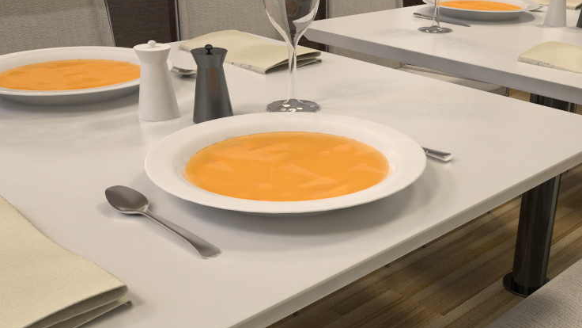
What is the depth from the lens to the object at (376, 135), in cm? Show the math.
Edges: (145, 163), (426, 163)
True size across the line of sight ≈ 33.0 cm
Size in pixels = 426 − 145 = 281 px
Focal length ≈ 700 px
Depth = focal length × true size ÷ size in pixels = 700 × 33.0 ÷ 281 = 82.2 cm
